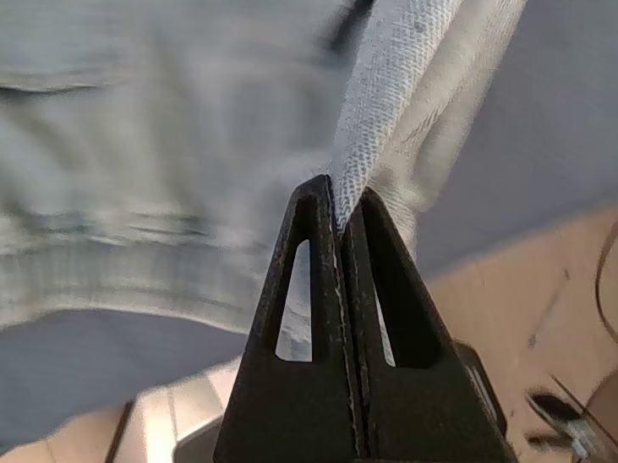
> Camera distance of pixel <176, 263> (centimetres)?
31.3 cm
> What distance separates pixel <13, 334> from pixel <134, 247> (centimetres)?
8.5 cm
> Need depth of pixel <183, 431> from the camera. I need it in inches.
27.1 in
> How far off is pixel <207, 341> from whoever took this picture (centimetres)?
32.7 cm
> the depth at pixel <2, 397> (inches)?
12.4 in
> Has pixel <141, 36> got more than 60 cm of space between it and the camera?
no
